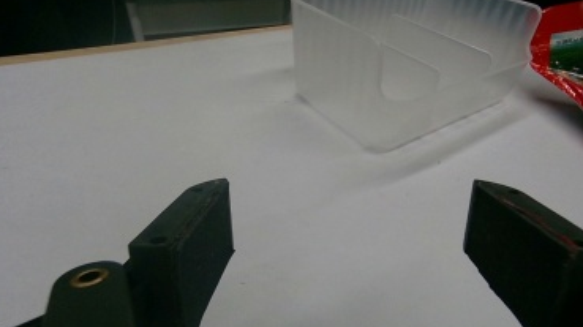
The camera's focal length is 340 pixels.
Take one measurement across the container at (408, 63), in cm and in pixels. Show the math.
Physical size ≈ 22.9 cm
Edge pixels: (294, 71), (520, 71)
Size in pixels = 520 - 294 = 226 px
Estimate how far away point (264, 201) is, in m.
0.236
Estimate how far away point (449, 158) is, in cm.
29.4
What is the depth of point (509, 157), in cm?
30.5
